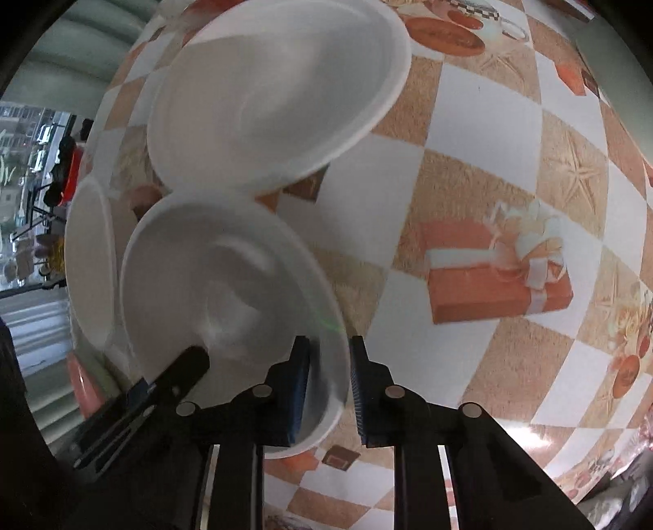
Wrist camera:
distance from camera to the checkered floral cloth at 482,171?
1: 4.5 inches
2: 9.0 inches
1
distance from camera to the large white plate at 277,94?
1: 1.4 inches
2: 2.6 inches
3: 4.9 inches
3
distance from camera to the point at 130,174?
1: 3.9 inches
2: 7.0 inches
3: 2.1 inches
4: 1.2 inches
2
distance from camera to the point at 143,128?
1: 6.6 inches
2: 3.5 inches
1
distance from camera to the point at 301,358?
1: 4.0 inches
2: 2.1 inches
1
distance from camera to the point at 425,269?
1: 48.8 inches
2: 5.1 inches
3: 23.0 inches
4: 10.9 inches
2
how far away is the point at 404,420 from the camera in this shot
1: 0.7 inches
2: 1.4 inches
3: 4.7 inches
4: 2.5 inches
4
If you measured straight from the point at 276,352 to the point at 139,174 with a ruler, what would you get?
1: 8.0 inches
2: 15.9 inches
1
